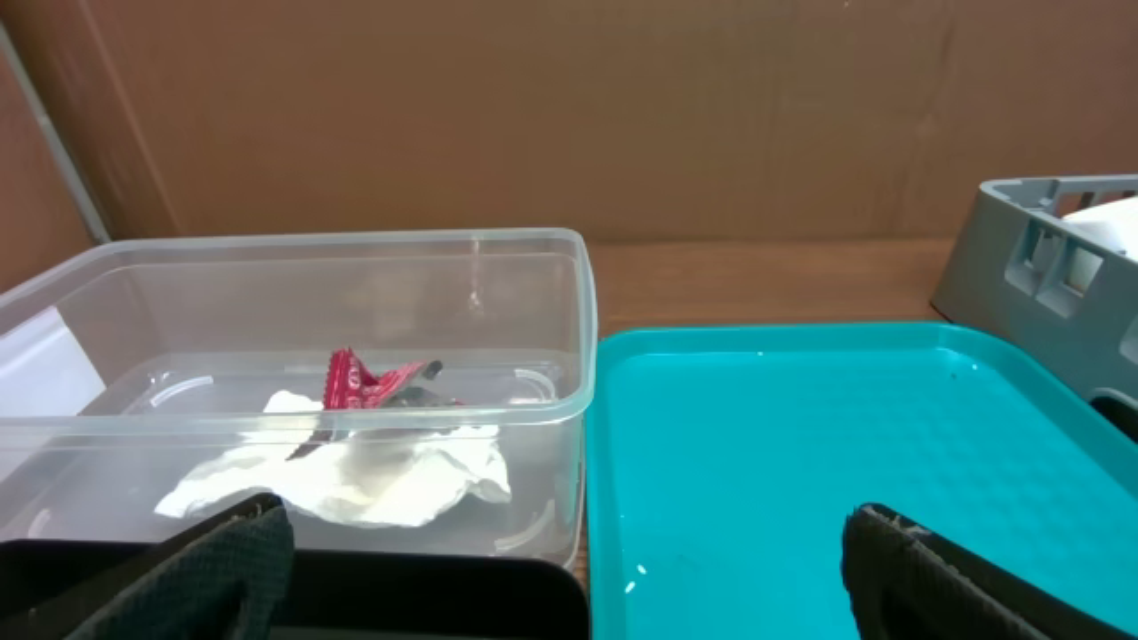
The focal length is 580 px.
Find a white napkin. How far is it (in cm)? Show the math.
Pixel: (361, 482)
Opposite edges: (200, 465), (507, 480)
Apparent span = sqrt((507 - 200)**2 + (480 - 465)**2) = 307 px
Physical span ~ 13.4 cm
Depth = focal length * physical span / apparent span = 580 * 13.4 / 307 = 25.3 cm
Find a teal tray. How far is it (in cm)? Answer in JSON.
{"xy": [769, 425], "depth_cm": 35.8}
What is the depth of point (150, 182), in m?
0.607
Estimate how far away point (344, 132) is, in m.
0.567
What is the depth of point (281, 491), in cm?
26.6
